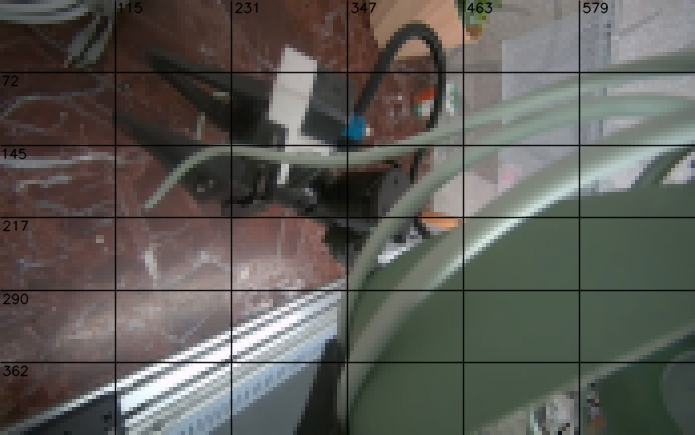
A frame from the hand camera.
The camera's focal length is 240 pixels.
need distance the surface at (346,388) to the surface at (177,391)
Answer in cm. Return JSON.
{"estimate_cm": 38.5}
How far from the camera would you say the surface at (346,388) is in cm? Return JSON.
{"estimate_cm": 6.6}
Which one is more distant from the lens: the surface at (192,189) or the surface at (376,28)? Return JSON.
{"estimate": "surface at (376,28)"}
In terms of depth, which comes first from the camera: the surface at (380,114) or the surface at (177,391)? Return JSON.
{"estimate": "surface at (177,391)"}
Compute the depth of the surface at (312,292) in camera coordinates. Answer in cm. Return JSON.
{"estimate_cm": 47.3}
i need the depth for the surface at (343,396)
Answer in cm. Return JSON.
{"estimate_cm": 6.6}
